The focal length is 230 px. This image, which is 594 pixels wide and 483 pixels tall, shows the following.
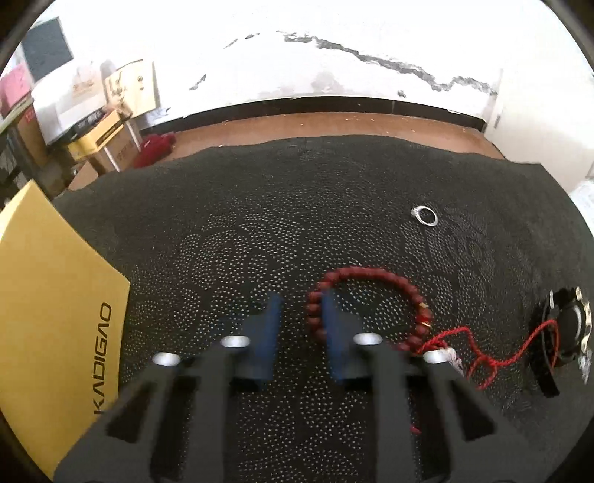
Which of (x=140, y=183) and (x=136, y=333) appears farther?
(x=140, y=183)

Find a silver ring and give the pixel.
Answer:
(426, 215)

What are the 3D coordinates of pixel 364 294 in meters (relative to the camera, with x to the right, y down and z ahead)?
(0.039, 0.031, 0.128)

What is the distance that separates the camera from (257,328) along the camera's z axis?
3.56 inches

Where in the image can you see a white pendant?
(453,357)

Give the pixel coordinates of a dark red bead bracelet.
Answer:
[371,273]

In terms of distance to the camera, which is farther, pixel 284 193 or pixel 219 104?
pixel 219 104

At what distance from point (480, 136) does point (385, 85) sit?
32.83 inches

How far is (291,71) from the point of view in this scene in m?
1.011

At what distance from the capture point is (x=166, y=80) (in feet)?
3.072

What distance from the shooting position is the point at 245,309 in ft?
0.415

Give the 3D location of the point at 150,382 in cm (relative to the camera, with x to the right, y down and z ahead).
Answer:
(-4.9, 4.7, 5.2)

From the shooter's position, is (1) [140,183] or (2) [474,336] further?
(1) [140,183]

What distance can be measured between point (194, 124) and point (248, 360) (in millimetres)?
1531

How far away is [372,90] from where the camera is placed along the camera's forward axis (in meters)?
1.099

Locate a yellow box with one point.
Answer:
(48, 315)

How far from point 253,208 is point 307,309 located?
88 mm

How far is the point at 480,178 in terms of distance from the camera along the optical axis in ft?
0.620

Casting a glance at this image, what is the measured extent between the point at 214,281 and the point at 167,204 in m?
0.100

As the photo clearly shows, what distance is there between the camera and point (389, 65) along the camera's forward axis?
3.133ft

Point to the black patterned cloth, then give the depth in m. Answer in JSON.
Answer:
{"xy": [260, 204], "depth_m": 0.174}

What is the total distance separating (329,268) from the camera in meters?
0.139
